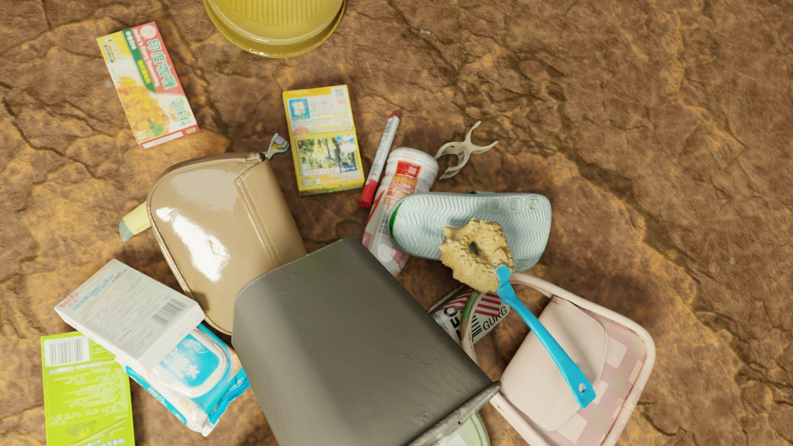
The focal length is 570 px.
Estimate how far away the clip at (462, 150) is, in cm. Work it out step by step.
Opposite edges: (442, 180), (495, 141)
Physical size across the view ~ 9.0 cm
Size in pixels = sqrt((495 - 442)**2 + (180 - 141)**2) = 66 px
Depth = focal length * physical size / size in pixels = 570 * 9.0 / 66 = 77.7 cm
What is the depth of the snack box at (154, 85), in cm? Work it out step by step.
Opposite edges: (125, 29), (169, 140)
Physical size across the view ~ 15.5 cm
Size in pixels = sqrt((169 - 125)**2 + (140 - 29)**2) = 119 px
Depth = focal length * physical size / size in pixels = 570 * 15.5 / 119 = 74.2 cm
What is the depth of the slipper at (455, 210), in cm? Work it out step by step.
Opposite edges: (388, 221), (549, 235)
Physical size across the view ~ 20.5 cm
Size in pixels = sqrt((549 - 388)**2 + (235 - 221)**2) = 162 px
Depth = focal length * physical size / size in pixels = 570 * 20.5 / 162 = 72.1 cm
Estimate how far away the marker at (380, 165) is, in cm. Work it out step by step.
Opposite edges: (396, 113), (363, 207)
Physical size across the view ~ 13.2 cm
Size in pixels = sqrt((396 - 363)**2 + (207 - 113)**2) = 100 px
Depth = focal length * physical size / size in pixels = 570 * 13.2 / 100 = 75.2 cm
